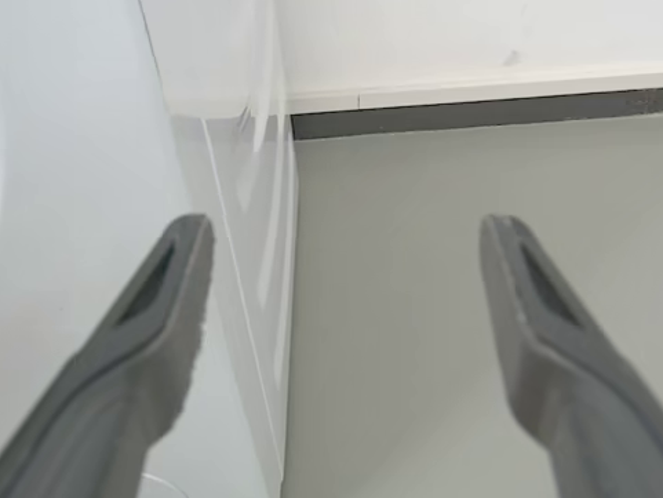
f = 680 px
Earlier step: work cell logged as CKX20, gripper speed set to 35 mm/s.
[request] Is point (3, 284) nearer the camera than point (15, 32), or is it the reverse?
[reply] Pretty sure it's point (15, 32).
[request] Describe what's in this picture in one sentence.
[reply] Two grey gripper fingers reach in over a plain grey surface, with a glossy white object on the left and a white surface with a dark strip under it along the top.
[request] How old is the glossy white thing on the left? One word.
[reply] Unknown
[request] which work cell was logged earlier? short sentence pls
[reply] The work cell was logged as CKX20.
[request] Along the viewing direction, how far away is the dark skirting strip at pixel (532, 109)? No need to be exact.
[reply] I'd say 38 inches.
